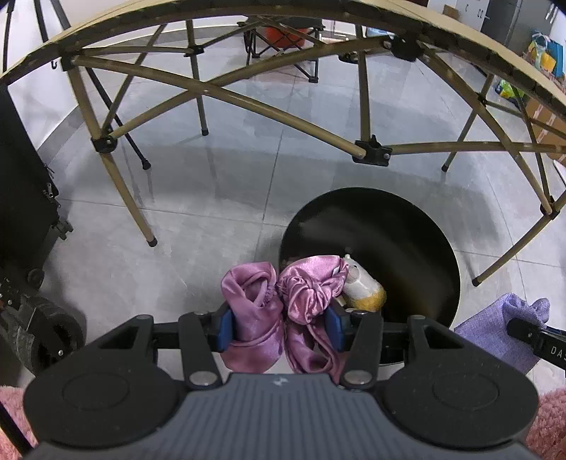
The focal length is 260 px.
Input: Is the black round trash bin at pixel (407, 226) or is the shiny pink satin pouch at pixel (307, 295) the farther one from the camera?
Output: black round trash bin
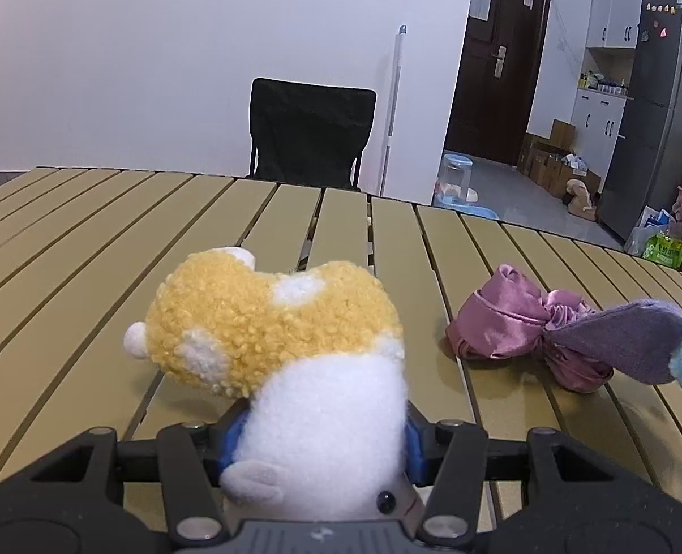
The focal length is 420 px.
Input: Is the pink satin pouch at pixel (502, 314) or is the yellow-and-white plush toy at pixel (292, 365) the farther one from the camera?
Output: pink satin pouch
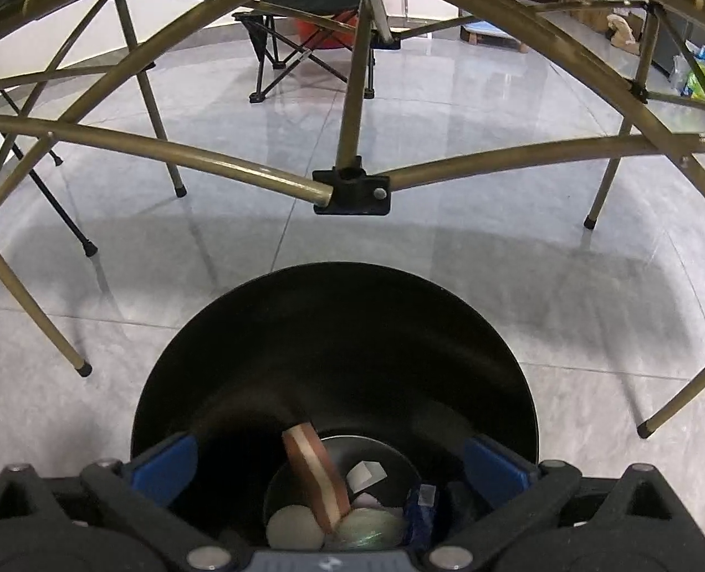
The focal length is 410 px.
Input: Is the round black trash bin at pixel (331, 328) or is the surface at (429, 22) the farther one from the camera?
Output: surface at (429, 22)
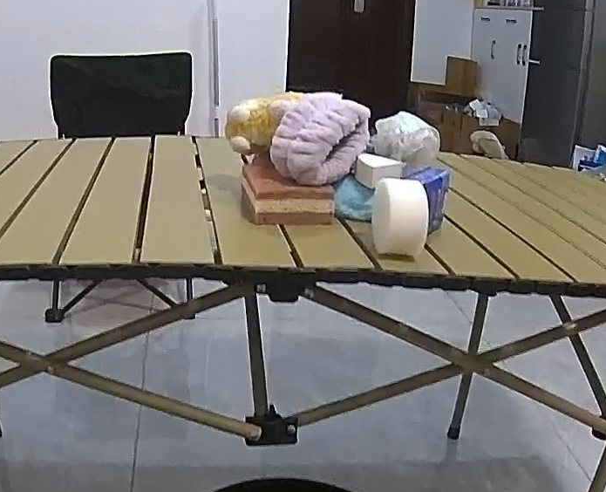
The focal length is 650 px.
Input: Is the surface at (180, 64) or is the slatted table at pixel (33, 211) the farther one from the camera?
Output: surface at (180, 64)
